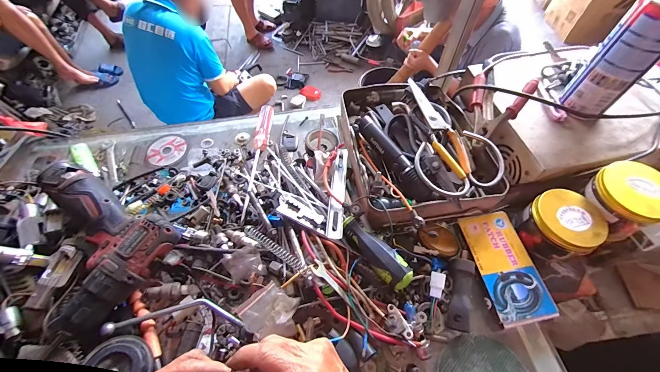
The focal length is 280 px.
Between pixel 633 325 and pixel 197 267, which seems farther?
pixel 633 325

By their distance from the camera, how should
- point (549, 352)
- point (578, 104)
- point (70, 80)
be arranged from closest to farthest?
point (549, 352)
point (578, 104)
point (70, 80)

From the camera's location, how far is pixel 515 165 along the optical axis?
43.7cm

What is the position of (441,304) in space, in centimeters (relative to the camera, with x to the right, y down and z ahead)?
(13.8, 14.7, 35.1)

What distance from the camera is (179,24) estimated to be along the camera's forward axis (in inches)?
44.85

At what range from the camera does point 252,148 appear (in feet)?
1.58

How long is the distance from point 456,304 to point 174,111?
147.7 cm

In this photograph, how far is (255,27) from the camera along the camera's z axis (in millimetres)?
2232

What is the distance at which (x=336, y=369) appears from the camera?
24.5cm

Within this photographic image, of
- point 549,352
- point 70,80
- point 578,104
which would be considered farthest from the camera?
point 70,80

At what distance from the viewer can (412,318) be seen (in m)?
0.33

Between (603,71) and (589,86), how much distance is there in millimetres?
23

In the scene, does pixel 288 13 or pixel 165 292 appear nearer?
pixel 165 292

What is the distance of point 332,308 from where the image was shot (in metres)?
0.34

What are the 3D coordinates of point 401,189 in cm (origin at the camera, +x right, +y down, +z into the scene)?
(10.2, 0.5, 40.2)

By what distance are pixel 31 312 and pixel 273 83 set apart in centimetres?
134.4

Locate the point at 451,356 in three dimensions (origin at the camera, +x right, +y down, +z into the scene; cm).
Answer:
(14.1, 19.8, 32.8)

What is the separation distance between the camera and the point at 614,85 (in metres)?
0.39

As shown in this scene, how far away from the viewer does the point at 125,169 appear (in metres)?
0.49

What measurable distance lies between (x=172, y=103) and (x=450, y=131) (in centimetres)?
138.7

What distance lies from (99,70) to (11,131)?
2253 millimetres
